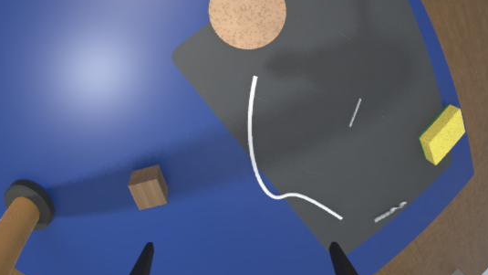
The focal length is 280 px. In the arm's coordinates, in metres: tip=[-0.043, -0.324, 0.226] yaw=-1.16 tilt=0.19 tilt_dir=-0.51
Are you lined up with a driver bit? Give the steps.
Driver bit: at (355, 112)
Going straight down, the gripper lands at: (201, 97)
Gap right in the image ≈ 0.231 m
Gap up in the image ≈ -0.025 m
Image right, in the arm's axes = (cos(yaw), sin(yaw)) = (cos(-1.16), sin(-1.16)) = (0.399, -0.917)
Image up, in the arm's axes = (-sin(yaw), cos(yaw)) = (0.917, 0.399)
Move = gap right × image right + gap up × image up = 0.231 × (0.399, -0.917) + (-0.025) × (0.917, 0.399) = (0.069, -0.222) m
New position = tip + move = (-0.043, -0.324) + (0.069, -0.222) = (0.026, -0.546) m
Distance to move = √(0.069² + (-0.222)²) = 0.232 m
Lined up (within 0.02 m)? 0.232 ≥ 0.02, so no
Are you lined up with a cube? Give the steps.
Cube: at (148, 187)
Going straight down, the gripper lands at: (201, 97)
Gap right in the image ≈ -0.073 m
Gap up in the image ≈ -0.106 m
Image right, in the arm's axes = (cos(yaw), sin(yaw)) = (cos(-1.16), sin(-1.16)) = (0.399, -0.917)
Image up, in the arm's axes = (-sin(yaw), cos(yaw)) = (0.917, 0.399)
Move = gap right × image right + gap up × image up = -0.073 × (0.399, -0.917) + (-0.106) × (0.917, 0.399) = (-0.126, 0.025) m
New position = tip + move = (-0.043, -0.324) + (-0.126, 0.025) = (-0.169, -0.299) m
Distance to move = √((-0.126)² + 0.025²) = 0.128 m
Lined up (within 0.02 m)? 0.128 ≥ 0.02, so no
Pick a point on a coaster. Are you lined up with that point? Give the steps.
Coaster: at (247, 10)
Going straight down, the gripper lands at: (201, 97)
Gap right in the image ≈ 0.056 m
Gap up in the image ≈ 0.111 m
Image right, in the arm's axes = (cos(yaw), sin(yaw)) = (cos(-1.16), sin(-1.16)) = (0.399, -0.917)
Image up, in the arm's axes = (-sin(yaw), cos(yaw)) = (0.917, 0.399)
Move = gap right × image right + gap up × image up = 0.056 × (0.399, -0.917) + 0.111 × (0.917, 0.399) = (0.124, -0.007) m
New position = tip + move = (-0.043, -0.324) + (0.124, -0.007) = (0.081, -0.331) m
Distance to move = √(0.124² + (-0.007)²) = 0.124 m
Lined up (within 0.02 m)? 0.124 ≥ 0.02, so no
